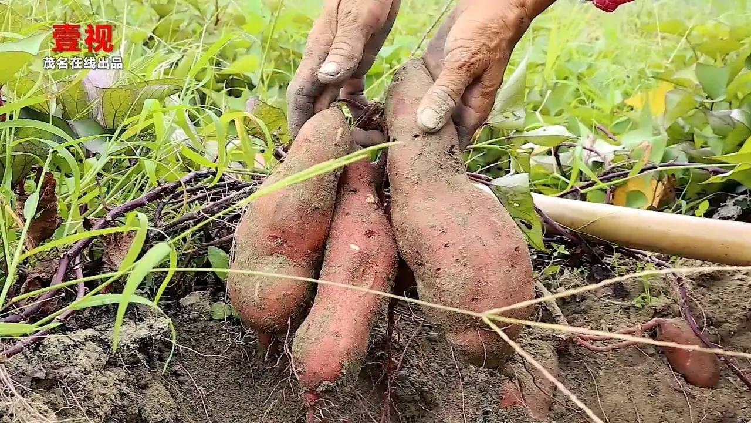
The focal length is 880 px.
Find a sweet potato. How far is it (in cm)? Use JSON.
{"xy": [451, 228], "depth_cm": 68.7}
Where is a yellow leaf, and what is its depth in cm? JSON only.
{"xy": [652, 98], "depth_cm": 131.2}
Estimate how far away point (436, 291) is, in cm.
68.3
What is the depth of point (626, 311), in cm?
98.6
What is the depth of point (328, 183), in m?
0.72
